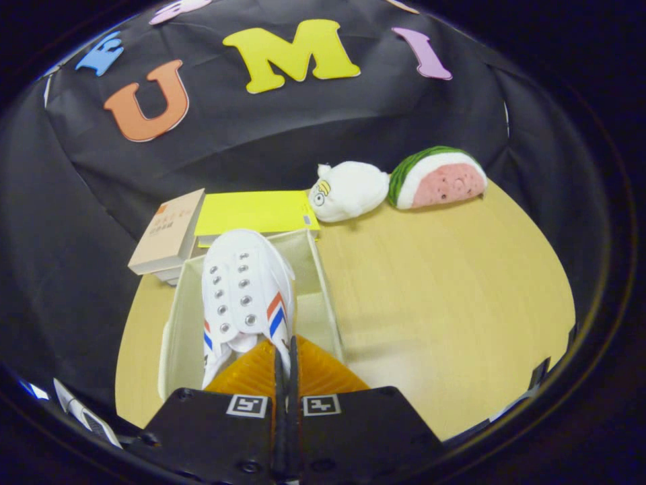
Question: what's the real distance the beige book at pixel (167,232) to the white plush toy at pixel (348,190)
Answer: 40.3 cm

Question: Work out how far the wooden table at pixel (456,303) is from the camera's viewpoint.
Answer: 32.3 cm

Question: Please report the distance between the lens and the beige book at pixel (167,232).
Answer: 37.5 cm

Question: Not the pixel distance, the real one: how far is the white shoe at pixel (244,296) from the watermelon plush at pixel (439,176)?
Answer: 48.8 cm

